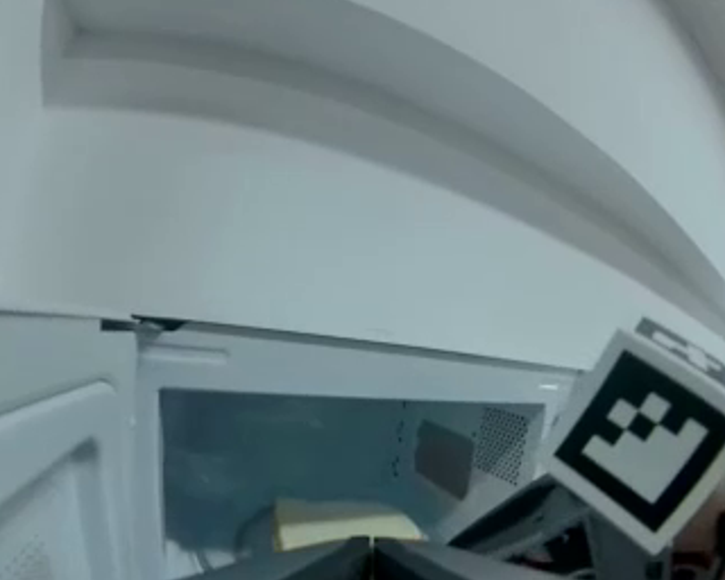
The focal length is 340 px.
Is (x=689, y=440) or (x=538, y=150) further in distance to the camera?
(x=538, y=150)

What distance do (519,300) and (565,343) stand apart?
0.663ft

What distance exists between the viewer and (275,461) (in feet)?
1.318

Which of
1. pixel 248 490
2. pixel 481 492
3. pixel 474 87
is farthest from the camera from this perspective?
pixel 474 87

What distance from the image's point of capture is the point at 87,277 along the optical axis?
1.339 feet

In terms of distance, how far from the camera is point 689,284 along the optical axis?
1222 millimetres

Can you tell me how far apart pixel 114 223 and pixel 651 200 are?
1.153 meters

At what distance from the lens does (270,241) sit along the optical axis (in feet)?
1.693

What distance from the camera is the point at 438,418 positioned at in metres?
0.372

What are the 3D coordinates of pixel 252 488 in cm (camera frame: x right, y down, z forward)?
(-14.5, 24.7, 37.7)

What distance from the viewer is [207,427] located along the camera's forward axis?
378 millimetres

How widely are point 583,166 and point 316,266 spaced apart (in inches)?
25.96

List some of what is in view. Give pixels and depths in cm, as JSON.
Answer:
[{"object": "bread", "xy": [334, 522], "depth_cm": 26.1}]

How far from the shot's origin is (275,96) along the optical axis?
545 mm

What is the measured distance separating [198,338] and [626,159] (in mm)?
935

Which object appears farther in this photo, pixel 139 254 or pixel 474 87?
pixel 474 87

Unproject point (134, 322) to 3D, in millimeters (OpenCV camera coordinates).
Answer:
(-92, 10, 126)

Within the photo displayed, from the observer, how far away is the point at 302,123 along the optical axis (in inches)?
21.97
